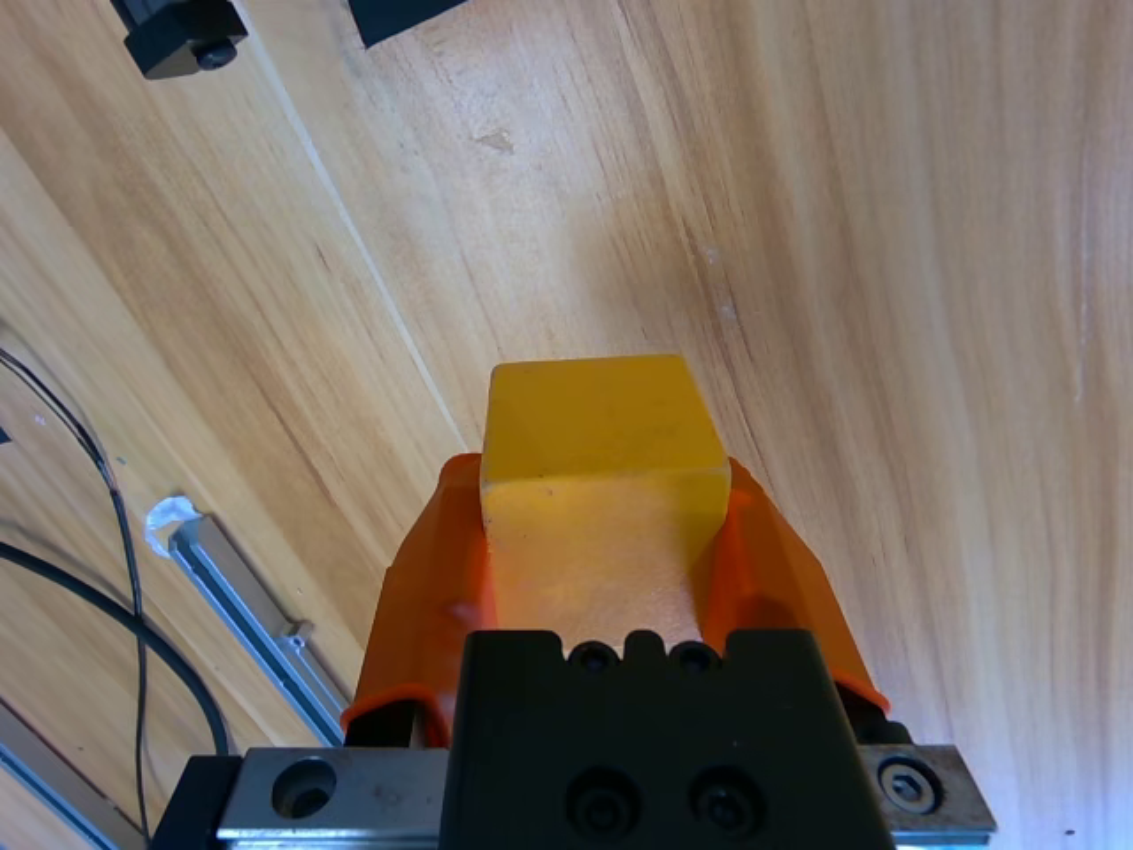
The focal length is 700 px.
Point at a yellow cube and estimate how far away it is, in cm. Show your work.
Pixel: (604, 470)
Endpoints: (482, 506), (726, 497)
Size in the image = √((726 - 482)² + (506 - 497)²) = 244 px
True size ≈ 4.1 cm
Depth = focal length · true size / size in the image = 700 · 4.1 / 244 = 11.8 cm
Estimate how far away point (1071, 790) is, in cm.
30.2
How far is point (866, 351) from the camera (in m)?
0.215
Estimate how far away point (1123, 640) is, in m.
0.258
